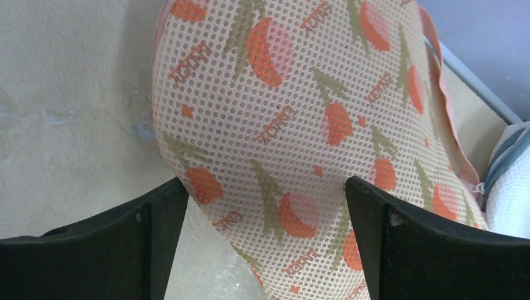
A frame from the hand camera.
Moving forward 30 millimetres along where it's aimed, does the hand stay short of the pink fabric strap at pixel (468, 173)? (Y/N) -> Y
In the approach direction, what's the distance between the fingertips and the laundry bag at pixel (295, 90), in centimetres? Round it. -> roughly 2 centimetres
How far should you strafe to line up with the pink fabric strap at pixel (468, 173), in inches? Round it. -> right: 7 inches
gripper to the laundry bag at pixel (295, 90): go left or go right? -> right
